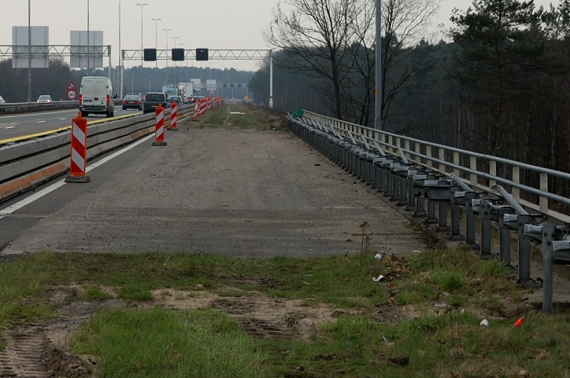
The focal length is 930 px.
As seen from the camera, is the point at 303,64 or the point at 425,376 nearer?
the point at 425,376

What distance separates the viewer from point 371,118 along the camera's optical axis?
73.2 metres

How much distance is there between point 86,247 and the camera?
38.4 ft

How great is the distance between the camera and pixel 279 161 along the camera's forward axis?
2818 centimetres

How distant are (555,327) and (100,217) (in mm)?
8785

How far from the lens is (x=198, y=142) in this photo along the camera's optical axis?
37483 millimetres

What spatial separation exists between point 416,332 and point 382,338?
1.11 feet

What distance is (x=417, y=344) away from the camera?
720cm

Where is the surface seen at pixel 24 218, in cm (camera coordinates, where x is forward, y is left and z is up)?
(1421, 399, -46)

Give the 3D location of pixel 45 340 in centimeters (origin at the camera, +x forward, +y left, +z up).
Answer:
(710, 183, -116)

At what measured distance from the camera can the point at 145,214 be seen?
15090 mm

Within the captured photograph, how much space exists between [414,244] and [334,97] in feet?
164

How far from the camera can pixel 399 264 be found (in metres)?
10.7

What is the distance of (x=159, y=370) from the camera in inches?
246

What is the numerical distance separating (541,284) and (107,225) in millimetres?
6919

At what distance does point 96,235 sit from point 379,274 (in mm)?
4433

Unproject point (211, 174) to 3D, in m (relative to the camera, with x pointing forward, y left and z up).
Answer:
(22.55, 1.78, 0.34)

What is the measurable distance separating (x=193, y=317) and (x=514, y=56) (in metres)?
52.8

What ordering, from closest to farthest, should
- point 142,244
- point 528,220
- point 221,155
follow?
1. point 528,220
2. point 142,244
3. point 221,155

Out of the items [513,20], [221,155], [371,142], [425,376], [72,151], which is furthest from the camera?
[513,20]

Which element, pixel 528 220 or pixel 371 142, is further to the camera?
pixel 371 142

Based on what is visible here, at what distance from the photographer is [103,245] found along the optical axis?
1184cm
